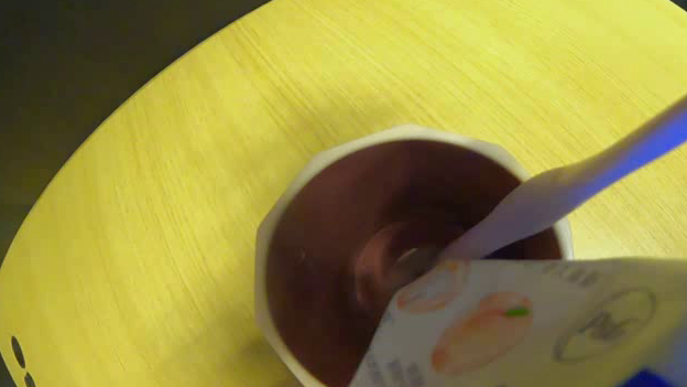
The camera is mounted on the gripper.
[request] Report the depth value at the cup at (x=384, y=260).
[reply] ~6.6 in
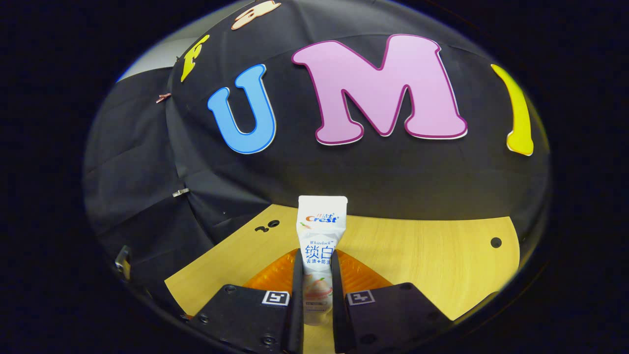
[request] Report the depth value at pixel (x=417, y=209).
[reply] ~16.4 in
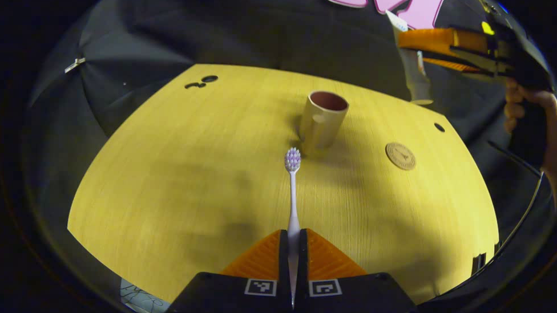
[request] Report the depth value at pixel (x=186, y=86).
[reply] ~18.1 in
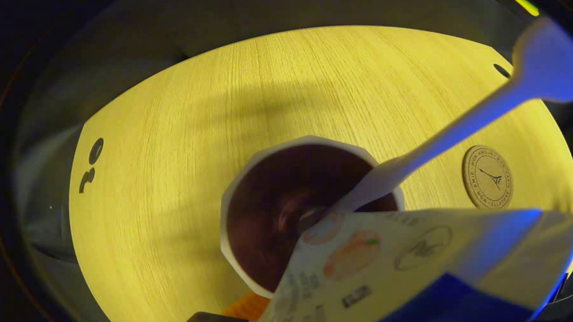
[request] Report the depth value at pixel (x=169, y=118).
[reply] ~9.4 in
